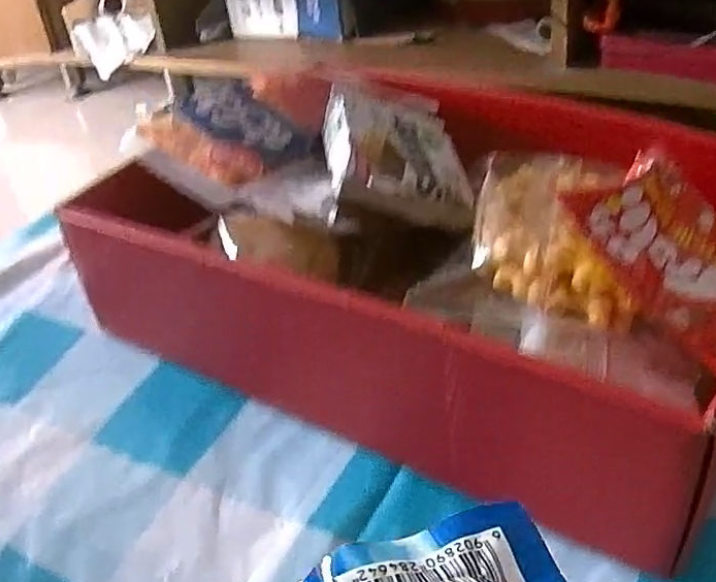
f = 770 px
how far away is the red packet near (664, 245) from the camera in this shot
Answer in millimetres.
253
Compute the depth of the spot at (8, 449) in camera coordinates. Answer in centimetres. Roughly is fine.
31
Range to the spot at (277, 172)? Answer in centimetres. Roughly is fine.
33
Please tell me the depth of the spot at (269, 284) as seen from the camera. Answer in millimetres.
256
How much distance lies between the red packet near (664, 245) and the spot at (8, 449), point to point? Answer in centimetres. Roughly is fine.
28
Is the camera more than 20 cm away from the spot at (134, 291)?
yes
